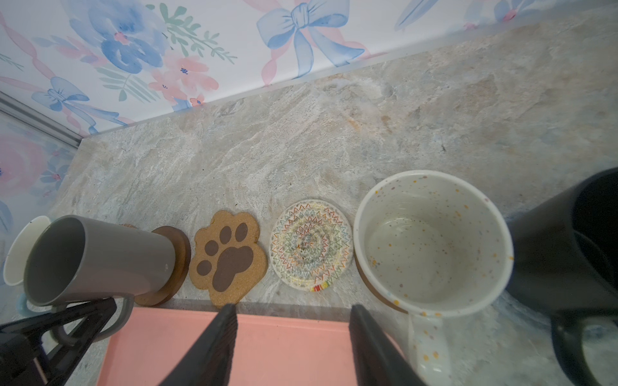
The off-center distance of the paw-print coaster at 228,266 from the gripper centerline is 3.2 in to the left.
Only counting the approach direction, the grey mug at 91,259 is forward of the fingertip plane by 4.1 in.
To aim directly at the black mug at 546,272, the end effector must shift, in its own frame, down.
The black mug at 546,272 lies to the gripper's right.
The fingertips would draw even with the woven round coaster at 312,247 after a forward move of 5.7 in.
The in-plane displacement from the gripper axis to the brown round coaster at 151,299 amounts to 7.7 in to the left and 6.9 in down.
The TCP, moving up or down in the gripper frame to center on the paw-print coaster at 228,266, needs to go 4.9 in down.
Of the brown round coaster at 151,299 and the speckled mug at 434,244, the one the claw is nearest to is the speckled mug.
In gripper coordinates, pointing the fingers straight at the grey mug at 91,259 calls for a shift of 7.7 in to the left and 2.5 in down.
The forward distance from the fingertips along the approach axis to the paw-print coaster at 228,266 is 6.2 in.
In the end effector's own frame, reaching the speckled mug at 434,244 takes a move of 5.6 in to the right, 2.0 in down and 4.2 in forward.
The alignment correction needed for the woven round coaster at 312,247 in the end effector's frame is 1.1 in to the right and 3.4 in down.
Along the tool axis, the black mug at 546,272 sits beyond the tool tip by 1.7 in.
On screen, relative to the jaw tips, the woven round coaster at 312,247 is higher.
